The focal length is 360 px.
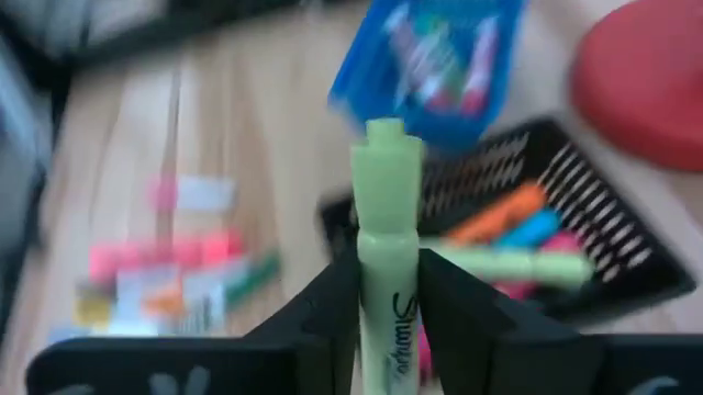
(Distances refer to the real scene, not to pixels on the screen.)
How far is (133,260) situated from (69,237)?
7.8cm

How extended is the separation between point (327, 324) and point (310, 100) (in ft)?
0.943

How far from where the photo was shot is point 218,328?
245 mm

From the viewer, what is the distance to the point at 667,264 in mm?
159

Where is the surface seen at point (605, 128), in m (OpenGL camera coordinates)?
(0.172, 0.048, -0.240)

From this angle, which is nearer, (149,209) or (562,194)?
(562,194)

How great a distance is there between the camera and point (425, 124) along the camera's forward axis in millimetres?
237

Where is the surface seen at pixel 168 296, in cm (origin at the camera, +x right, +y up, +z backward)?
(-13.8, -7.3, -26.4)

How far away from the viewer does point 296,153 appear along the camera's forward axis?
0.300m

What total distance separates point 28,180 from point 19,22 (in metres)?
0.164

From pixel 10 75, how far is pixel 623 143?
0.542m

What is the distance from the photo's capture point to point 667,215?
0.218 meters

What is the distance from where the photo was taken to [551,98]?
27.3cm

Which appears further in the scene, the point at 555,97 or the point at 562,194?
the point at 555,97

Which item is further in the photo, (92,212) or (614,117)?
(92,212)

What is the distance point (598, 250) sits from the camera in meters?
0.198

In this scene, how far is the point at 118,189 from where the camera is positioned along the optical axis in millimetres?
324

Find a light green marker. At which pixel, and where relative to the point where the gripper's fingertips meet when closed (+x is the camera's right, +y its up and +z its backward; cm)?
(387,209), offset (-0.2, 1.6, 1.8)
